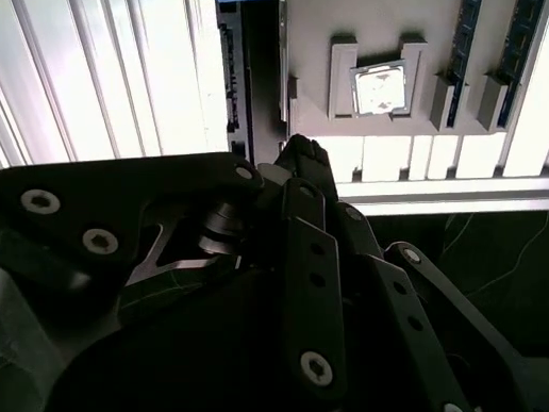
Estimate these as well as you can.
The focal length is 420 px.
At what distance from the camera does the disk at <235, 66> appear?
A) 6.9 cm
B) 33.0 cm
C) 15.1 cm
C) 15.1 cm
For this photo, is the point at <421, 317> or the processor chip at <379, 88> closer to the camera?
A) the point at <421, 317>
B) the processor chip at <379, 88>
A) the point at <421, 317>
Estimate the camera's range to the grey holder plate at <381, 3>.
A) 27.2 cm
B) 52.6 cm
A) 27.2 cm
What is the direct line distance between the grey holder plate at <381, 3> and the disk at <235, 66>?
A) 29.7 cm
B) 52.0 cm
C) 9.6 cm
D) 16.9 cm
D) 16.9 cm
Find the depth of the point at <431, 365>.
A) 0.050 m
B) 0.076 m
B) 0.076 m
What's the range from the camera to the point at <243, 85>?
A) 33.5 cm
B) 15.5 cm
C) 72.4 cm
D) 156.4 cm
B) 15.5 cm
